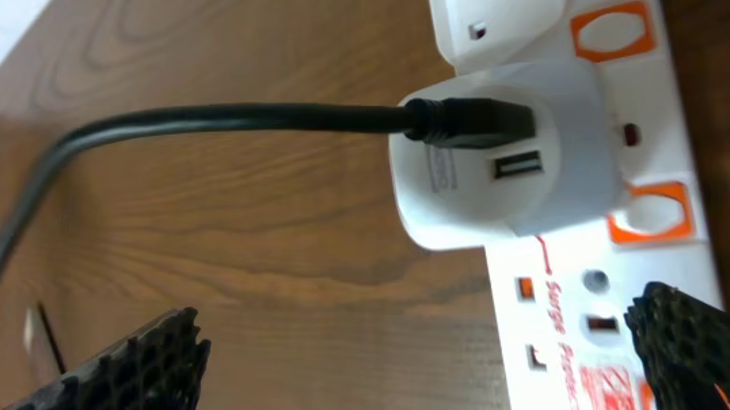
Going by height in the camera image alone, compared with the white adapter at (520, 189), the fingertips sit lower.
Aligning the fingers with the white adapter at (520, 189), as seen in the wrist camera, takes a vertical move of 0.02 m up.
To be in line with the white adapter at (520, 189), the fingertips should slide 0.03 m to the right.
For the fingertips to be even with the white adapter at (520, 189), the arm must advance 0.03 m.
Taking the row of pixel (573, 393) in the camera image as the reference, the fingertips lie above it.
